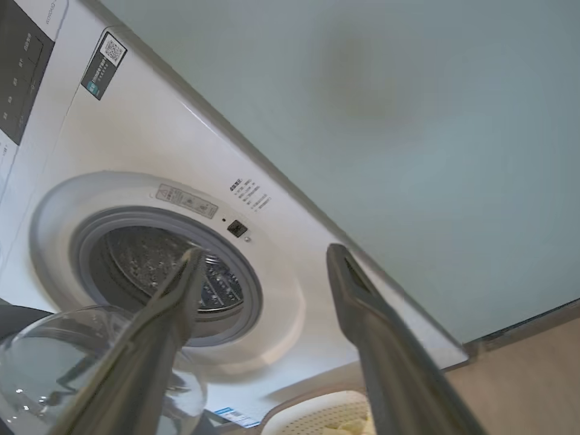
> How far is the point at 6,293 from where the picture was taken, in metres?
Around 0.531 m
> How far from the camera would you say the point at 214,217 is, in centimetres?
Around 40.8 cm
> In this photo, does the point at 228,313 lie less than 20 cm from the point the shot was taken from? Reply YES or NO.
NO
